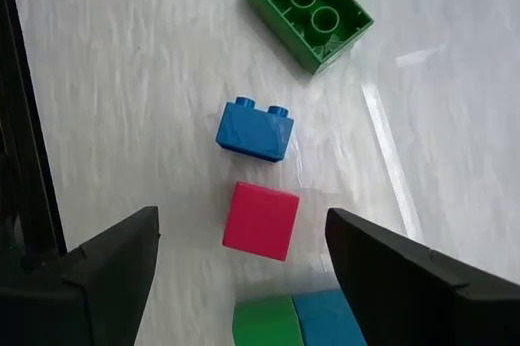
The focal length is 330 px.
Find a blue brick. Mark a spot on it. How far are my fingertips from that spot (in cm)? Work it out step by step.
Where the fingertips would meet: at (247, 222), depth ≈ 10.9 cm
Blue brick: at (255, 128), depth ≈ 14.3 cm
Ahead = object depth - fingertip depth = 14.3 - 10.9 = 3.4 cm
Right of the fingertips ≈ 0.7 cm
Down from the fingertips ≈ -3.6 cm
Total distance = √(ahead² + right² + down²) = √(3.4² + 0.7² + (-3.6)²) = 5.0 cm
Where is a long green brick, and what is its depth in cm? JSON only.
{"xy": [308, 19], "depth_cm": 15.8}
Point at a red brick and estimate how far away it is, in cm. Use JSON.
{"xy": [261, 221], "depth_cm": 14.5}
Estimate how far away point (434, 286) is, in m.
0.065
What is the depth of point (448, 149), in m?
0.166
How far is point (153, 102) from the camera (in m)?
0.182
